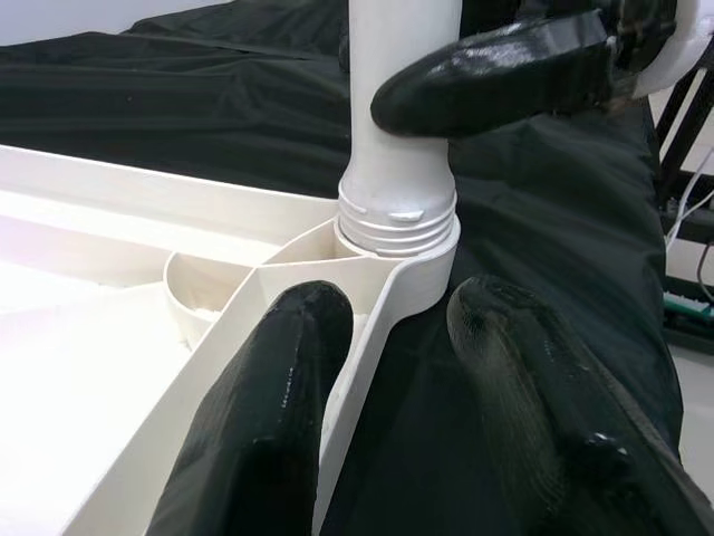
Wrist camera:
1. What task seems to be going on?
A robot seems to be fitting a post into, or removing it from, the corner of a plastic part.
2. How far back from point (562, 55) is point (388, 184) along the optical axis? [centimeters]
4.4 cm
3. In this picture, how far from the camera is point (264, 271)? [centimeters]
19.1 cm
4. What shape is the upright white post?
It is a round tube that widens toward its base.
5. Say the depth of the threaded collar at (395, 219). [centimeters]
17.6 cm
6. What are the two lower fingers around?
They are on either side of the wall of a white plastic part, near its corner.
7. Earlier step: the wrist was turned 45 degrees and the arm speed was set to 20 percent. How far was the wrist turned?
45 degrees
